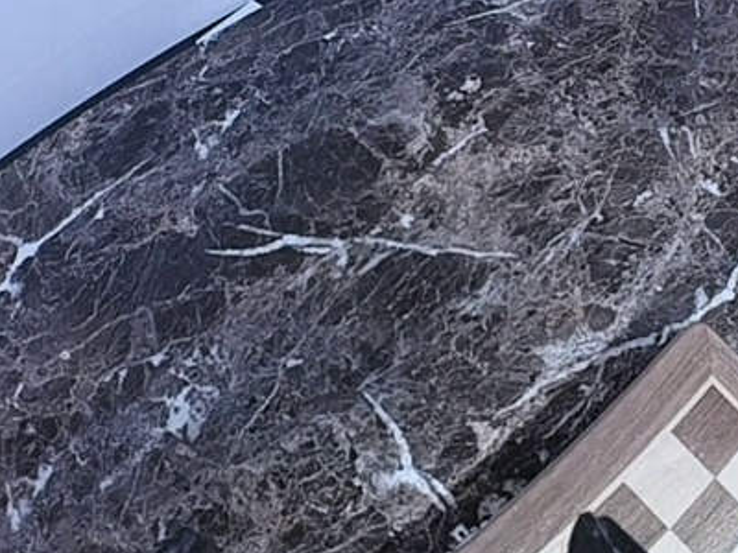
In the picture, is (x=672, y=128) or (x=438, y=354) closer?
(x=438, y=354)

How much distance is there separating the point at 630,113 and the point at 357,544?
0.297 metres

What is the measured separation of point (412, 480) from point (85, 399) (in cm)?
18.1

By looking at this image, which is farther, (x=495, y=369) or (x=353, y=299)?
(x=353, y=299)

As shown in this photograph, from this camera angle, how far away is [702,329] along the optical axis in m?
0.265

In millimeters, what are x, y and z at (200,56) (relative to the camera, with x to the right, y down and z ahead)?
(-124, -159, 431)

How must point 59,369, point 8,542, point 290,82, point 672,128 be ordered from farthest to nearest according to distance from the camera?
point 290,82, point 672,128, point 59,369, point 8,542

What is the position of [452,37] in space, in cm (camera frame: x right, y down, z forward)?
(5.8, -16.4, 41.2)

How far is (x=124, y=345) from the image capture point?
335 mm

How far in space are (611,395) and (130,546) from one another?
250mm

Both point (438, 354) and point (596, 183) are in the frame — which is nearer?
point (438, 354)

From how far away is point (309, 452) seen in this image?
29.9 centimetres

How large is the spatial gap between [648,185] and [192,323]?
0.270m

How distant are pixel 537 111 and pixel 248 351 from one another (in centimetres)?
22.5

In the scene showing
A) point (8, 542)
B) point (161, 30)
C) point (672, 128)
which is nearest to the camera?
point (8, 542)

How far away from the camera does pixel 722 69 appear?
376 mm

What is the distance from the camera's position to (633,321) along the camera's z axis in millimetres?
308

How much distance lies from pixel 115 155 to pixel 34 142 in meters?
0.097

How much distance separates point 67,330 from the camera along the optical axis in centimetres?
34.3

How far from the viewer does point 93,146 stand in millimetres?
405

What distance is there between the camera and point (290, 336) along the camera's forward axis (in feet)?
1.073

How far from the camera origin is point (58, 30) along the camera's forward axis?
39.1cm

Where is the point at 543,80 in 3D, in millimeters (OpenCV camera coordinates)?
(113, -126, 386)
